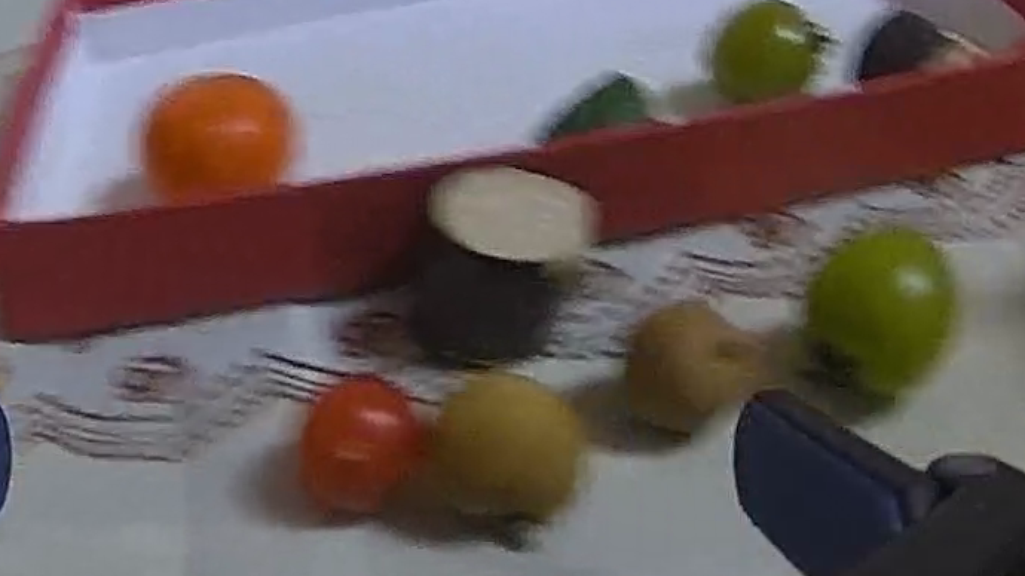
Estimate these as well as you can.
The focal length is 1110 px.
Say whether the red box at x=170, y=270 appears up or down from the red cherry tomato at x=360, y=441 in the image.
Up
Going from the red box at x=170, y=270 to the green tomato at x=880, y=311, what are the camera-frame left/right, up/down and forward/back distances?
14.3 cm right, 0.2 cm down, 5.8 cm back
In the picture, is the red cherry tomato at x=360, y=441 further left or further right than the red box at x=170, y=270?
Right
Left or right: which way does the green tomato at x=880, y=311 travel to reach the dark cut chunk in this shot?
Left
